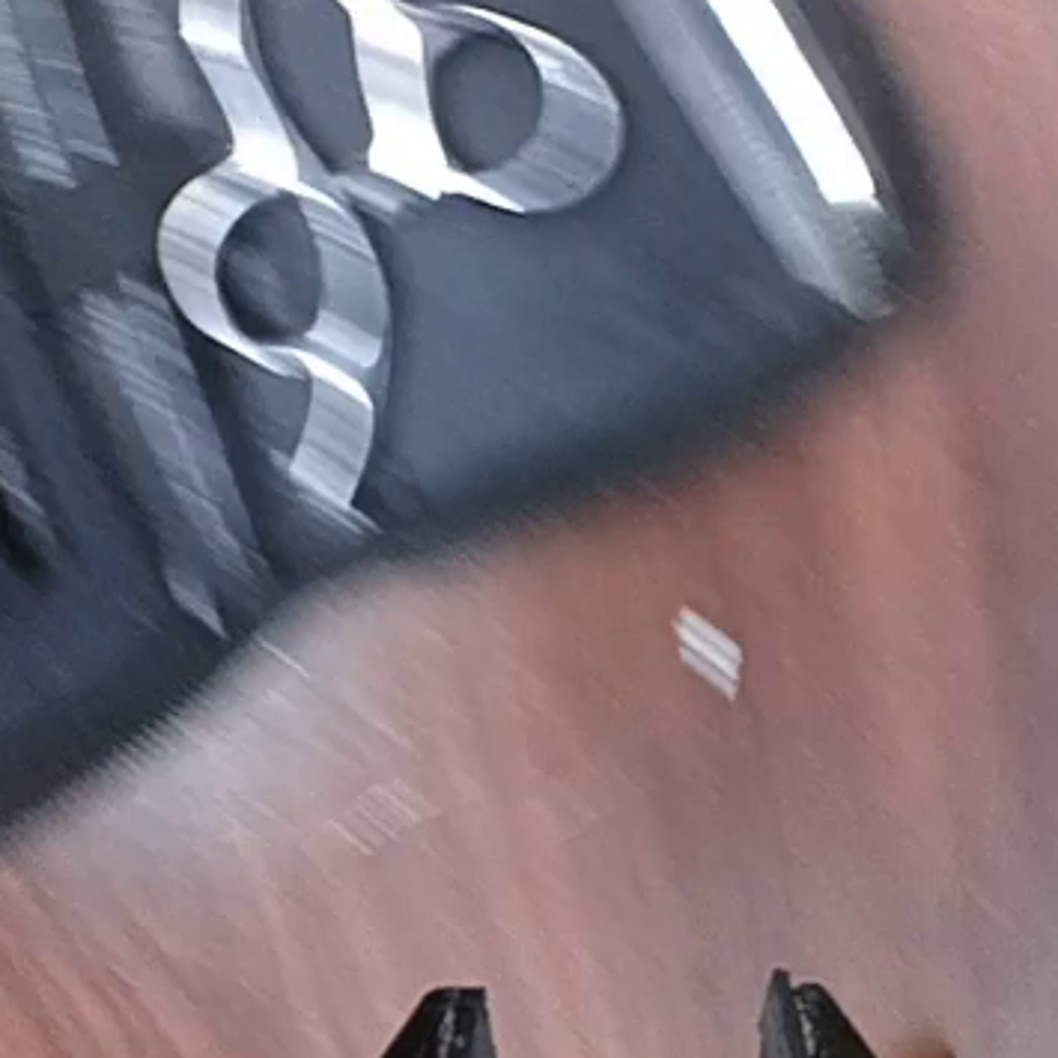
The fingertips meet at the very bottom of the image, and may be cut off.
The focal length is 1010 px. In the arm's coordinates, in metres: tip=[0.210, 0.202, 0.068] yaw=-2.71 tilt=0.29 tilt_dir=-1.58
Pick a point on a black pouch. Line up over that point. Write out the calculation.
Black pouch: at (43, 362)
Where the gripper would land: (576, 793)
Gap right in the picture ≈ -0.069 m
Gap up in the picture ≈ 0.069 m
Picture right, in the arm's axes = (cos(yaw), sin(yaw)) = (cos(-2.71), sin(-2.71)) = (-0.908, -0.418)
Picture up, in the arm's axes = (-sin(yaw), cos(yaw)) = (0.418, -0.908)
Move = gap right × picture right + gap up × picture up = -0.069 × (-0.908, -0.418) + 0.069 × (0.418, -0.908) = (0.091, -0.034) m
Goal = tip + move = (0.210, 0.202) + (0.091, -0.034) = (0.301, 0.168) m
Length of the move = √(0.091² + (-0.034)²) = 0.097 m
Lined up before moving (within 0.02 m)? 0.097 ≥ 0.02, so no
